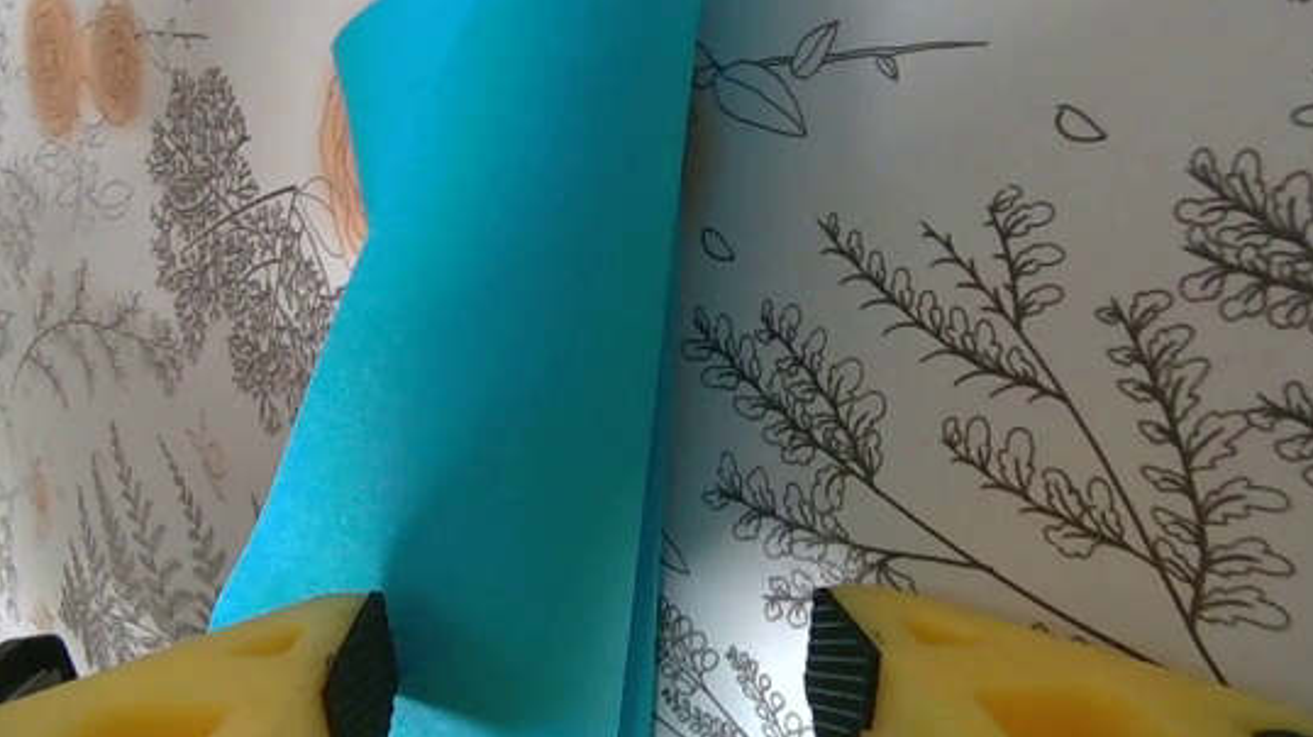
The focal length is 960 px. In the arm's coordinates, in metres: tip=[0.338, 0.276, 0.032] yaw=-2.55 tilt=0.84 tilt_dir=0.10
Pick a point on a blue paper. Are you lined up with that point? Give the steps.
Blue paper: pixel (467, 477)
Where the gripper would land if lowered vertically: (603, 632)
Error right in the picture ~ -0.008 m
Error up in the picture ~ 0.016 m
Picture right, in the arm's axes = (cos(yaw), sin(yaw)) = (cos(-2.55), sin(-2.55)) = (-0.830, -0.558)
Picture up, in the arm's axes = (-sin(yaw), cos(yaw)) = (0.558, -0.830)
Move = error right * picture right + error up * picture up = -0.008 * (-0.830, -0.558) + 0.016 * (0.558, -0.830) = (0.016, -0.009) m
Target = tip + move = (0.338, 0.276) + (0.016, -0.009) = (0.354, 0.267) m
Length of the move = sqrt(0.016**2 + (-0.009)**2) = 0.018 m
Lined up (within 0.02 m)? 0.018 < 0.02, so yes
